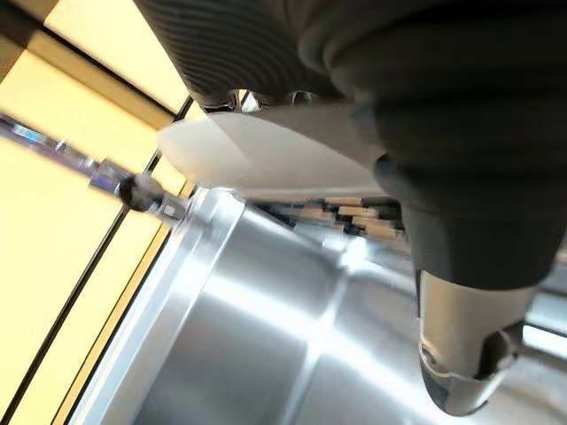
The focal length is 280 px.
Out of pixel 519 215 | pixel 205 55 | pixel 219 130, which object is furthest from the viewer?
pixel 219 130

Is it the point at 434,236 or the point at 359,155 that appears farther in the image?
the point at 359,155

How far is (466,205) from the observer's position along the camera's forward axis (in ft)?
0.170

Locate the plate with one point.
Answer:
(265, 159)

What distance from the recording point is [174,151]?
13.8cm

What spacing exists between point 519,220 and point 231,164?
0.322 feet

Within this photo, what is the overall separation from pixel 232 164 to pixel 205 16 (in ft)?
0.192

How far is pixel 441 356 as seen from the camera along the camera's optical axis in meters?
0.080

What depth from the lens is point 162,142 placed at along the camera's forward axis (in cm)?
14.4

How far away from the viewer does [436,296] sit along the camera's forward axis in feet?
0.230

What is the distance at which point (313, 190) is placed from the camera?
0.101 m

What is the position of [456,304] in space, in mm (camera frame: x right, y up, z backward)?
(40, -18, -67)

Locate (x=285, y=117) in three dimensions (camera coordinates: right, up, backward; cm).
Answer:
(-0.1, 3.7, -9.2)

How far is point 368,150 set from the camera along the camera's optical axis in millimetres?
84

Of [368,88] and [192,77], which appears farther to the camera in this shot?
[192,77]

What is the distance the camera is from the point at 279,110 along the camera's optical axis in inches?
3.63

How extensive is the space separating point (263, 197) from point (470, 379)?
9.9cm

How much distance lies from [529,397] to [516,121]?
280 millimetres
